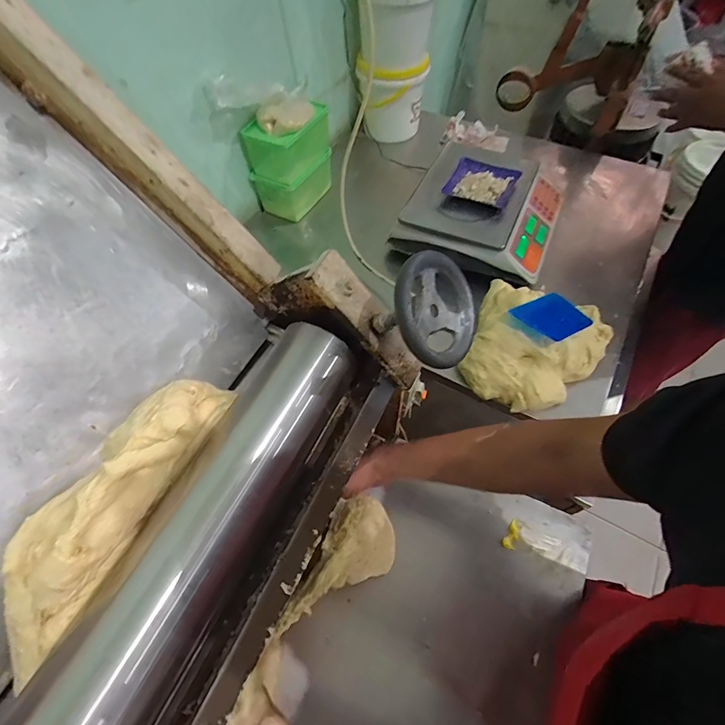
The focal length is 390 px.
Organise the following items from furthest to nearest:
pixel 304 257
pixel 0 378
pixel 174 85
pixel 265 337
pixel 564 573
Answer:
pixel 304 257 > pixel 174 85 > pixel 564 573 > pixel 265 337 > pixel 0 378

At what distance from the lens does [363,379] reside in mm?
582

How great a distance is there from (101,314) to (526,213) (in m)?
0.820

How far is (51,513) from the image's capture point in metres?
0.371

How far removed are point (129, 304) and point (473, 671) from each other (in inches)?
27.03

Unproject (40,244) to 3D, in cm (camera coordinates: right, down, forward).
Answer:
(-34.0, -12.5, 41.7)

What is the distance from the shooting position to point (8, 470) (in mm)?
386

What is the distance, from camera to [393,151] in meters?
1.196

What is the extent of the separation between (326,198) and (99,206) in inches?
27.22

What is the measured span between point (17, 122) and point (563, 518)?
2.999ft

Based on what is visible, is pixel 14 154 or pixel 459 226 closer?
pixel 14 154

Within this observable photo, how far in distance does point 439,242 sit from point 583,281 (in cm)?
51.6

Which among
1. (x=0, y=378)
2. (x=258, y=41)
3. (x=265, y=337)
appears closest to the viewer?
(x=0, y=378)

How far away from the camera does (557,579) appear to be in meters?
0.638

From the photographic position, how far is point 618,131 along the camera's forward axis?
3.901 feet

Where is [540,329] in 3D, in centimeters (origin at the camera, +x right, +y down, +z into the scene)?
(30.3, -5.7, 67.2)

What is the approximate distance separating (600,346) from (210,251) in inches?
26.77

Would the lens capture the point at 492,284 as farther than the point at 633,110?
No

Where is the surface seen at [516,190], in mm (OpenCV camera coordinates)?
(339, -380, 872)

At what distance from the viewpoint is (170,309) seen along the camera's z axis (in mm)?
496

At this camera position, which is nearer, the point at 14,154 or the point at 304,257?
the point at 14,154

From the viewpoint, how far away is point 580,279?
1.091 metres

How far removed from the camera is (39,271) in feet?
1.361
